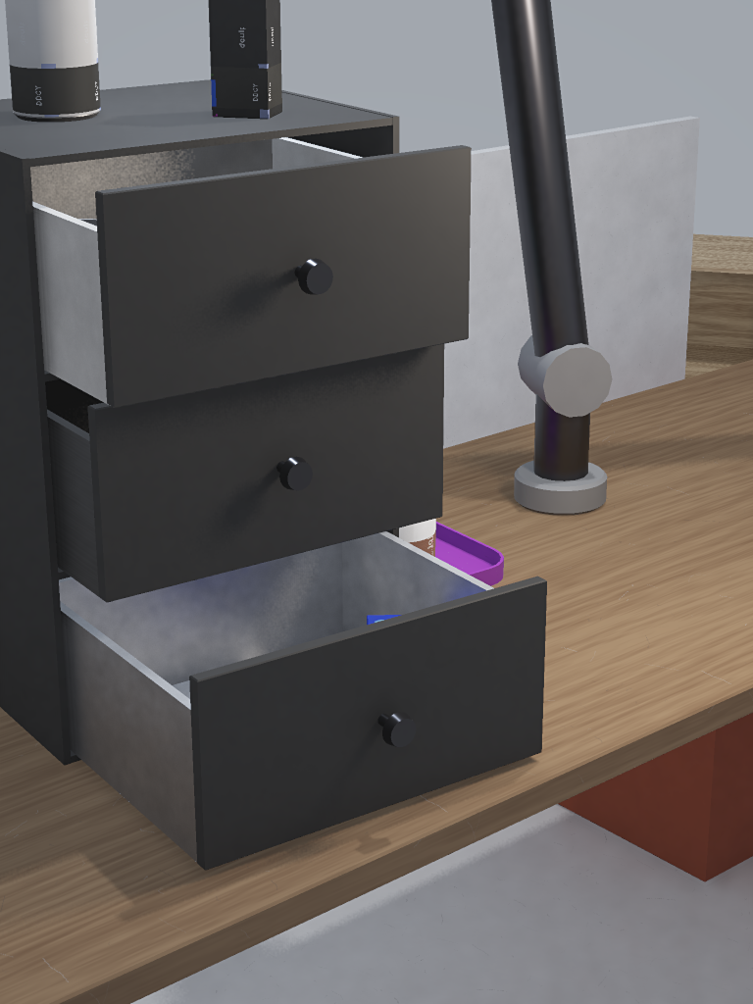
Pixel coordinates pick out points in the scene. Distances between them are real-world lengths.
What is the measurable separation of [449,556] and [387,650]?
1.849 feet

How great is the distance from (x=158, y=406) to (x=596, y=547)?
0.736 metres

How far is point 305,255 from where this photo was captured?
4.702 ft

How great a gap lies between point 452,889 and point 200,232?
173.2 centimetres

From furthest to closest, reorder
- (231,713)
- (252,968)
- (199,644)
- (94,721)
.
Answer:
(252,968) > (199,644) > (94,721) > (231,713)

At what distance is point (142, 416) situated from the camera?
1.431 m

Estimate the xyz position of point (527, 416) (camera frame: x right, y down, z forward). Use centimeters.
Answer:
(23.5, -13.3, 289.3)

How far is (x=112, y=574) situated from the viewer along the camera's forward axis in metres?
1.457

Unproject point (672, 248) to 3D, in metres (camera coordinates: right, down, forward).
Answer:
(0.477, -0.409, 3.010)

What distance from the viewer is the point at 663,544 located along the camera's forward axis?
2.044m

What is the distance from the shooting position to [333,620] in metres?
1.789

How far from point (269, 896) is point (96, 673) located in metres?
0.246

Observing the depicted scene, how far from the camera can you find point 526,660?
5.052 feet

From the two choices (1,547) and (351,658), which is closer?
(351,658)

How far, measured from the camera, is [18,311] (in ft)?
4.806

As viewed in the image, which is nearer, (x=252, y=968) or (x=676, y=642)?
(x=676, y=642)

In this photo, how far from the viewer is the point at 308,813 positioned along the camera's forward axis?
4.764 ft

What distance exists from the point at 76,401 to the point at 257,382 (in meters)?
0.304

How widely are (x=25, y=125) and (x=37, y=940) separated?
26.14 inches

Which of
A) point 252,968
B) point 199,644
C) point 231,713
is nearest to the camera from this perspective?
point 231,713

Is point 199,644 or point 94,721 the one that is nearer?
point 94,721

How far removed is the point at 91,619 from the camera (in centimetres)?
163.2

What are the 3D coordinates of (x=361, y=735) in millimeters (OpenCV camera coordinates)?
(-12, 183, 1460)
